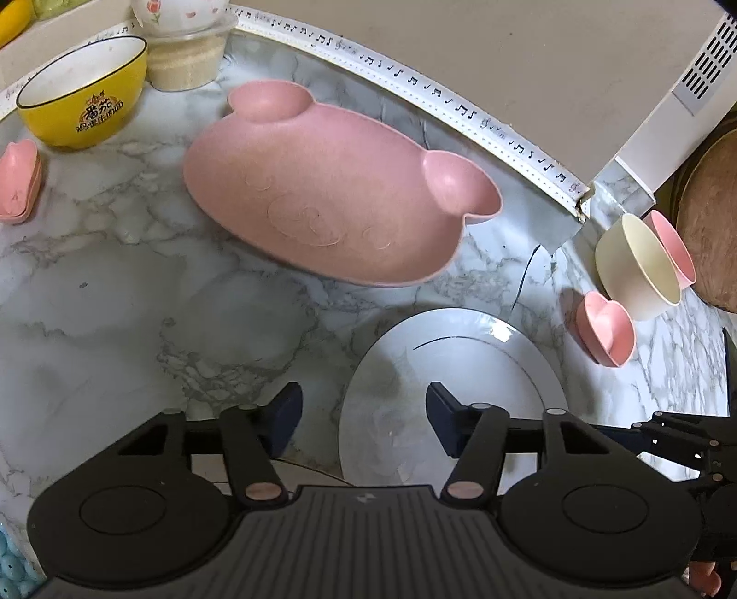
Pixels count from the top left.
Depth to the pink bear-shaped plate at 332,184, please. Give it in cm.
25.3 cm
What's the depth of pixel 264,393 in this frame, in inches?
6.9 in
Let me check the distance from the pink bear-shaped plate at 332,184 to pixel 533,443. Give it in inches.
8.9 in
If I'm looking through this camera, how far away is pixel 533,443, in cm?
8.7 cm
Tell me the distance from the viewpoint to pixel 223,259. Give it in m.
0.204 m
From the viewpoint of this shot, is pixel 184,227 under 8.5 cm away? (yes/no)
no
